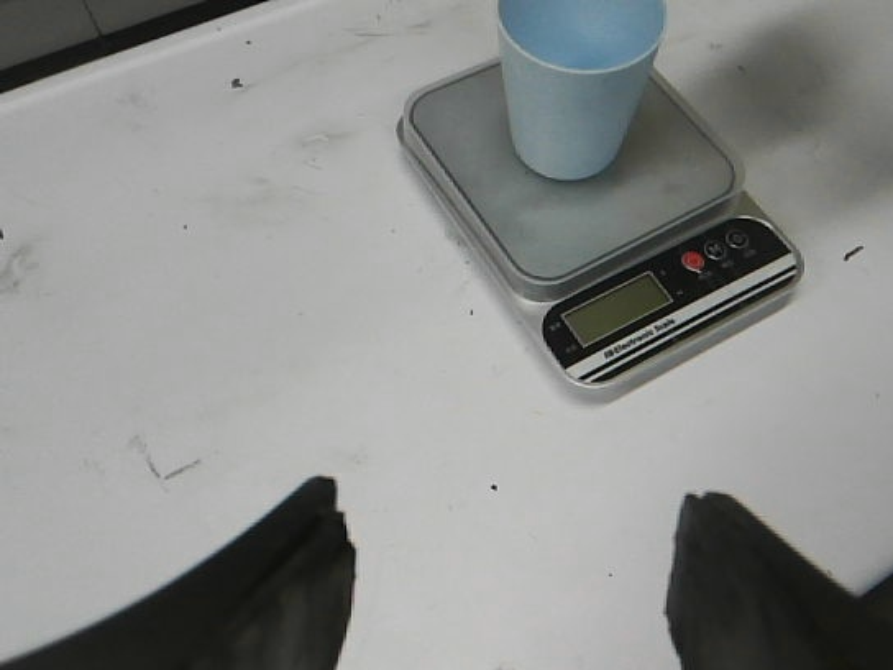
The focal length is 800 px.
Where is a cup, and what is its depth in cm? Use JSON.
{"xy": [555, 97], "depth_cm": 35.5}
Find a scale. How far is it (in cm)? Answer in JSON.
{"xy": [632, 266], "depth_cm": 41.0}
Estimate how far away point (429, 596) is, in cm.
34.8
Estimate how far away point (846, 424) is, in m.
0.396
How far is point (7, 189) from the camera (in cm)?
44.6
